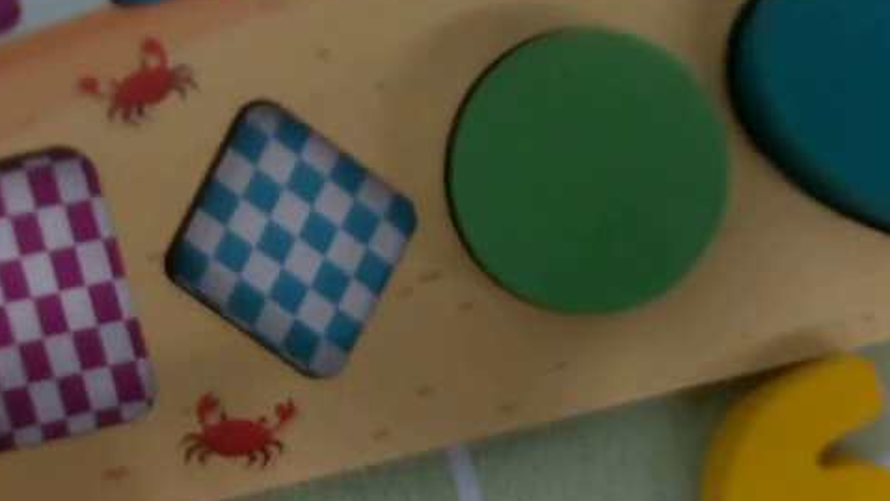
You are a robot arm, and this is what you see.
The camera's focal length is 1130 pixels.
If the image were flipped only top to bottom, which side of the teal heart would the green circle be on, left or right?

Left

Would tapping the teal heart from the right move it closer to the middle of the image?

Yes

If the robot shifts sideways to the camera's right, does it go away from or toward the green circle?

Toward

